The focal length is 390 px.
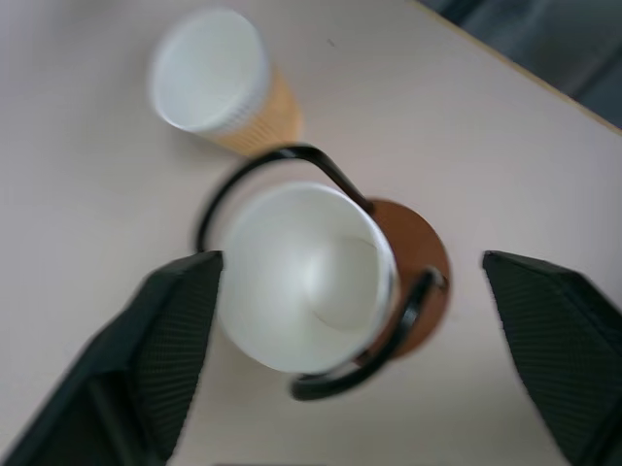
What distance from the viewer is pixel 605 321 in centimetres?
6.4

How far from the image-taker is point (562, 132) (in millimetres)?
229

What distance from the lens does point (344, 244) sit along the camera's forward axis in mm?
218

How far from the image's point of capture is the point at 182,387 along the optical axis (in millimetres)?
73

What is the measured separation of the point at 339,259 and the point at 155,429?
0.540 ft

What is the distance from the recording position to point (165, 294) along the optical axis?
0.07 m

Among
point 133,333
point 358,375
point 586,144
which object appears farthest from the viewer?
point 586,144

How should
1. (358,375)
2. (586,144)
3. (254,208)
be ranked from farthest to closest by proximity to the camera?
(586,144) → (254,208) → (358,375)

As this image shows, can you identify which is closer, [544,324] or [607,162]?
[544,324]

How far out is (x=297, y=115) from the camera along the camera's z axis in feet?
0.91

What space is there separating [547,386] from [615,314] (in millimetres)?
20

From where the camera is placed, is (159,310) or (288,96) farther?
(288,96)

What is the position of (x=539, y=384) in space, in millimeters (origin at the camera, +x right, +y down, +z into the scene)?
(47, 31, 78)

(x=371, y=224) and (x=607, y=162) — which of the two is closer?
(x=371, y=224)

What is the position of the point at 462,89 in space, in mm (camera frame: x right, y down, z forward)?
(100, -96, 251)

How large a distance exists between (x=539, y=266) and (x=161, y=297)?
7.8 centimetres

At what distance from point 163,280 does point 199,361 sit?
0.02m

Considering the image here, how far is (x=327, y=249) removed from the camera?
221 millimetres

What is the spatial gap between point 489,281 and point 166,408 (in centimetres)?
8.2

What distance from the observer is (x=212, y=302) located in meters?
0.09

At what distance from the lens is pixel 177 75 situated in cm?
23.1

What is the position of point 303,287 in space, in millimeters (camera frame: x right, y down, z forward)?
(-4, 31, 222)

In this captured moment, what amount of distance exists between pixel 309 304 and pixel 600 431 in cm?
16.8
